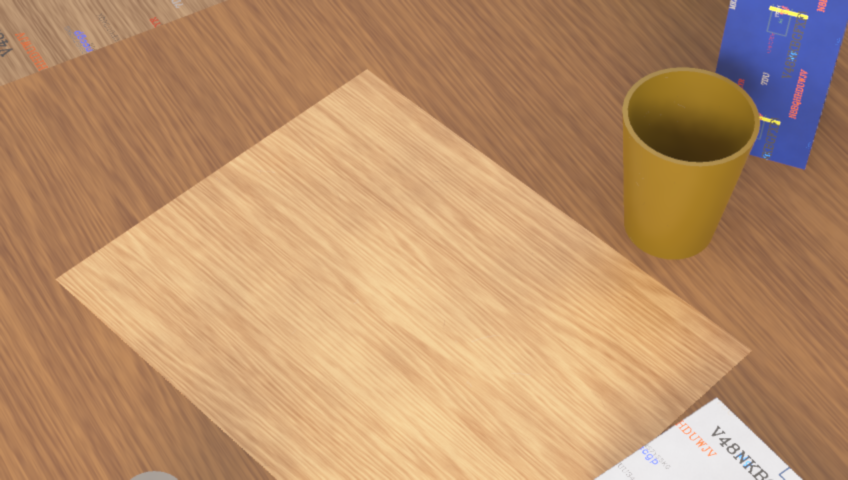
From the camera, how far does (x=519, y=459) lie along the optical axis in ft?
3.282

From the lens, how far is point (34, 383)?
1.025 m

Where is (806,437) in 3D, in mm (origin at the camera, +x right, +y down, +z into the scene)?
(218, 113, 1016)

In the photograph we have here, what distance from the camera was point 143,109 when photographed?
3.833 ft

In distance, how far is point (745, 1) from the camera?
3.496ft

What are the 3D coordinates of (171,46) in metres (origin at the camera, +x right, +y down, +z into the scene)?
(-0.171, -0.131, 1.207)

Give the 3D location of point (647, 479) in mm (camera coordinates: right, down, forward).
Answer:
(119, 127, 945)

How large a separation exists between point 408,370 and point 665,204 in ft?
0.592

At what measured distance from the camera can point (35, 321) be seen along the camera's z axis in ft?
3.457

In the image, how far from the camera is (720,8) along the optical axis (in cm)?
124.7

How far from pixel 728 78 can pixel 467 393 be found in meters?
0.266

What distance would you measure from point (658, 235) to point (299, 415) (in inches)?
9.66

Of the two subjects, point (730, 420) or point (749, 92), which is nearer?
point (730, 420)

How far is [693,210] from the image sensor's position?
105.4cm

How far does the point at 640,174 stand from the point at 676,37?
0.699 feet

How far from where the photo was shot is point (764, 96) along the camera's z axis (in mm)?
1115

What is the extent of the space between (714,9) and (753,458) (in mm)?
403

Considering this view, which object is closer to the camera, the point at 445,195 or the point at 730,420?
the point at 730,420

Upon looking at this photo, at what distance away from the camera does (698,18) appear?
1.240m

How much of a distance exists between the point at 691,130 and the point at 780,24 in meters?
0.083
